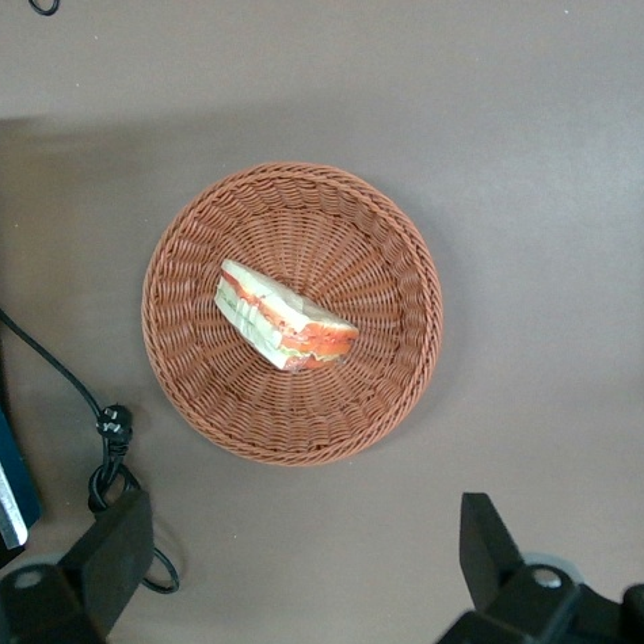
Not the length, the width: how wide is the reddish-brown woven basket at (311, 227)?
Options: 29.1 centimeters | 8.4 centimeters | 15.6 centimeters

29.1 centimeters

